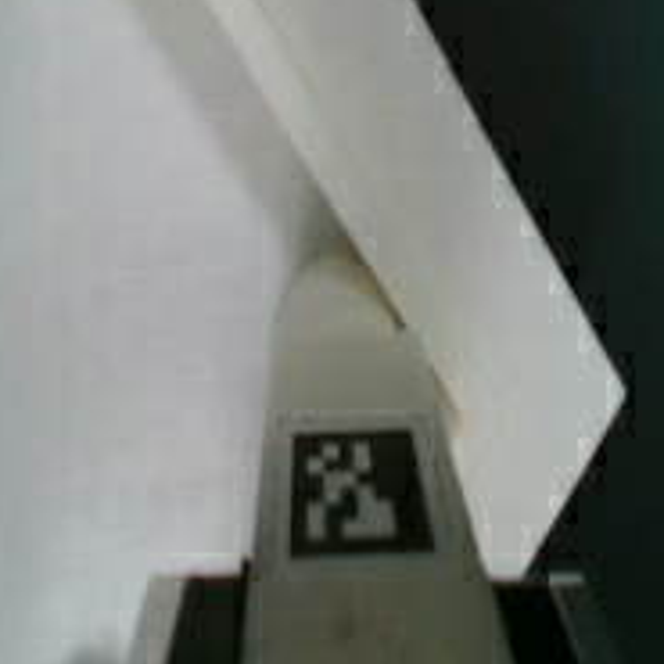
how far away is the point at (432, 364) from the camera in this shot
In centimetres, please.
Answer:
Roughly 12.7 centimetres
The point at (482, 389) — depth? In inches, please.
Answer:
Roughly 5.1 inches
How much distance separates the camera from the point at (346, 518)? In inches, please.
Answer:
Roughly 3.0 inches
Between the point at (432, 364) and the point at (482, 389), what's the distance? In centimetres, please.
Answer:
Roughly 1.2 centimetres
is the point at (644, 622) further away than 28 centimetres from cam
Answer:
No
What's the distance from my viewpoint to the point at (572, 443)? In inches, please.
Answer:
Roughly 5.3 inches
